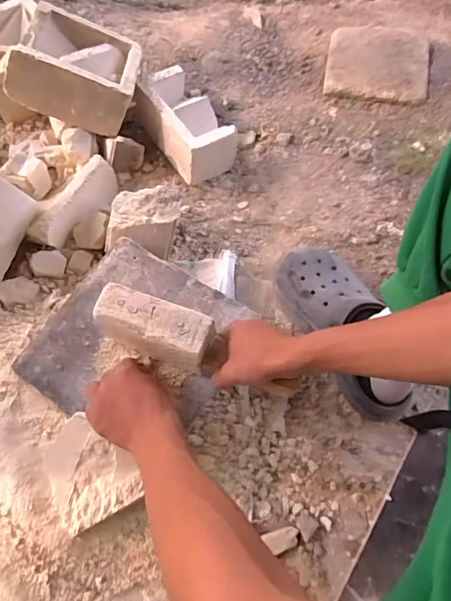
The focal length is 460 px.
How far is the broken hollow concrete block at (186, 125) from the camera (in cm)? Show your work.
Opposite edges: (144, 74), (221, 175)
Physical size ≈ 23.8 cm
Size in pixels = √((221 - 144)² + (175 - 74)²) = 127 px
Depth = focal length × physical size / size in pixels = 460 × 23.8 / 127 = 86.2 cm
